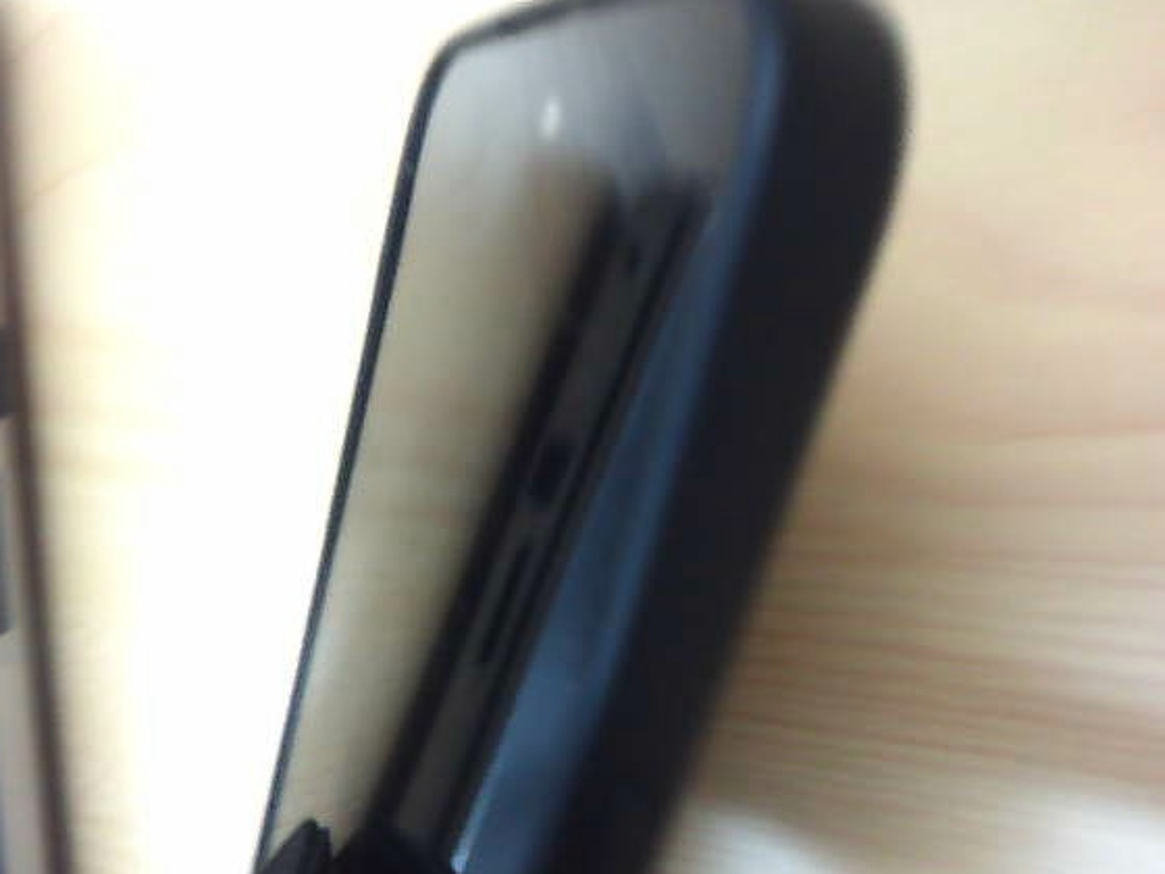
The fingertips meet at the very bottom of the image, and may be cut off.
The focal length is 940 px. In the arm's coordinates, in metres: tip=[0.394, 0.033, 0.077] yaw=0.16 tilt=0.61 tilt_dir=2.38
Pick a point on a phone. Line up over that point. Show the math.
Phone: at (643, 192)
Spot straight below the gripper: (571, 745)
Offset right in the image ≈ 0.011 m
Offset up in the image ≈ 0.071 m
Image right, in the arm's axes = (cos(yaw), sin(yaw)) = (cos(0.16), sin(0.16)) = (0.987, 0.159)
Image up, in the arm's axes = (-sin(yaw), cos(yaw)) = (-0.159, 0.987)
Move = offset right * image right + offset up * image up = 0.011 * (0.987, 0.159) + 0.071 * (-0.159, 0.987) = (0.000, 0.072) m
Goal = tip + move = (0.394, 0.033) + (0.000, 0.072) = (0.394, 0.105) m
Distance to move = sqrt(0.000^2 + 0.072^2) = 0.072 m
Lined up before the move (within 0.02 m)? 0.072 >= 0.02, so no
